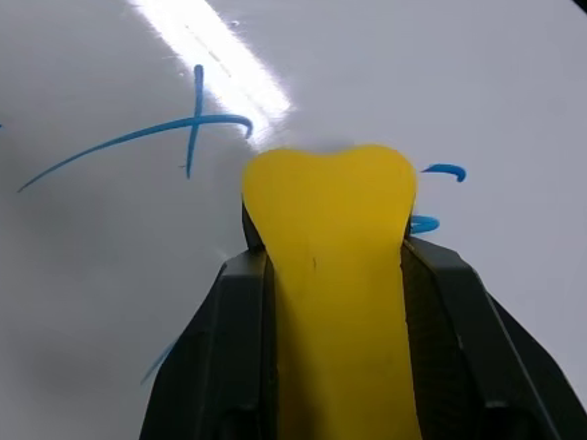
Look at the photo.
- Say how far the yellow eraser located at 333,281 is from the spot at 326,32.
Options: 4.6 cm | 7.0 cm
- 7.0 cm
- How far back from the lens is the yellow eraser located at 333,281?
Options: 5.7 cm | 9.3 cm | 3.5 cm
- 9.3 cm
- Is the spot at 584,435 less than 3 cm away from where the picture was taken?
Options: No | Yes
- No
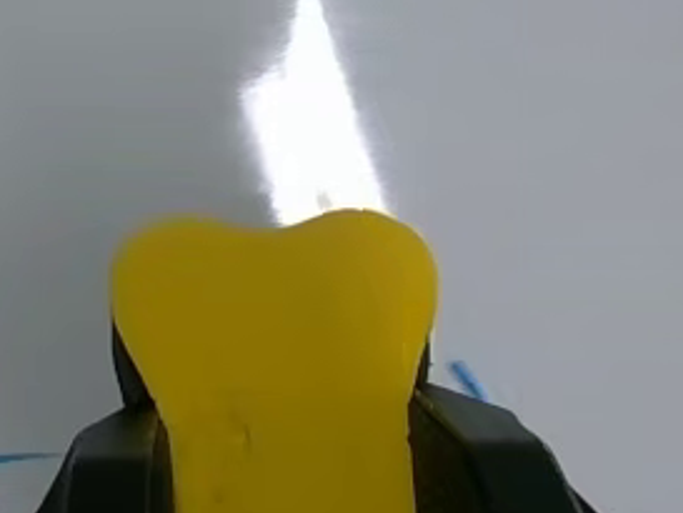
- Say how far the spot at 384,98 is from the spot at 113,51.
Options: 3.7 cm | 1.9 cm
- 3.7 cm
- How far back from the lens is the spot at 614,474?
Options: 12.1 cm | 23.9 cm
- 12.1 cm
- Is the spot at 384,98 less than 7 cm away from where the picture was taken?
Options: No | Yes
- No
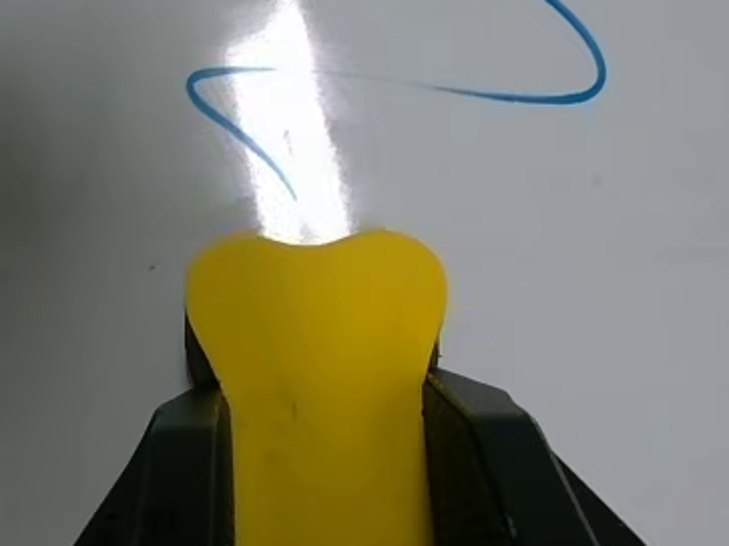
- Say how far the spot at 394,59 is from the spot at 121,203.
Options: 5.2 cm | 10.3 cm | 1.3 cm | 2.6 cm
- 5.2 cm
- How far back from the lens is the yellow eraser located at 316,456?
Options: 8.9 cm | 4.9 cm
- 8.9 cm
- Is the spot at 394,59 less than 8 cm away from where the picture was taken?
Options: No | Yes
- No
